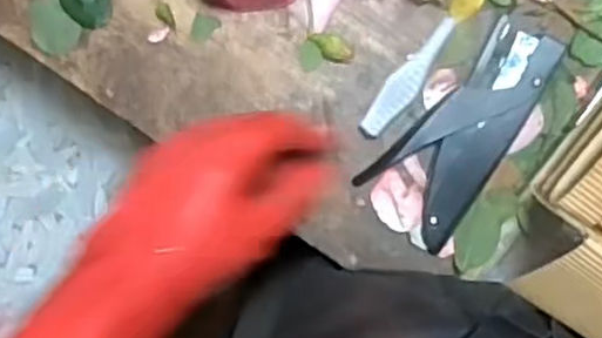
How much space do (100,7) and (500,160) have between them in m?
0.287

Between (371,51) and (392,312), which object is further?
(371,51)

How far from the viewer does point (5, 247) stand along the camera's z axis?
104.8cm

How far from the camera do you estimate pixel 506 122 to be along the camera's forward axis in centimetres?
52.1

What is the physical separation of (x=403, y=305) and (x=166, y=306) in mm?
158

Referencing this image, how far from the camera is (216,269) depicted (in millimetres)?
396

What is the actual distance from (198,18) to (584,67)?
0.258 m

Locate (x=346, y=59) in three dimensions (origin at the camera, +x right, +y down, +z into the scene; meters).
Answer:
(0.031, -0.073, 0.540)

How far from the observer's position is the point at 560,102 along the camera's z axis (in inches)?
20.86

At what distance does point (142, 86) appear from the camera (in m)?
0.555

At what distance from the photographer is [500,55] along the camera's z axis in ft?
1.714

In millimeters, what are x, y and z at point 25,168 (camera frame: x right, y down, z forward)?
(-361, -1, 1050)

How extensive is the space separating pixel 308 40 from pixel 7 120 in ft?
2.110

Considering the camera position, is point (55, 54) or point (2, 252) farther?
point (2, 252)

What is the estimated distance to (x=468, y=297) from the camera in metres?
0.463

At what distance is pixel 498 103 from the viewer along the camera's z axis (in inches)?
20.53

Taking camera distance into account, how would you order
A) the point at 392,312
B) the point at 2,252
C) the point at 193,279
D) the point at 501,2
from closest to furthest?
the point at 193,279
the point at 392,312
the point at 501,2
the point at 2,252

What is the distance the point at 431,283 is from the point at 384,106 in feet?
0.391

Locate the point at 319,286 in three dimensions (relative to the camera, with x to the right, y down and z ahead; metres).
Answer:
(0.013, 0.079, 0.544)

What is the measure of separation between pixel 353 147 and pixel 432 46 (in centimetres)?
8.5

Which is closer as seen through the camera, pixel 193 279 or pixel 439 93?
pixel 193 279

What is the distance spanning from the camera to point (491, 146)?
52.2cm

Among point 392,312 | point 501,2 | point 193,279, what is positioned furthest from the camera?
point 501,2
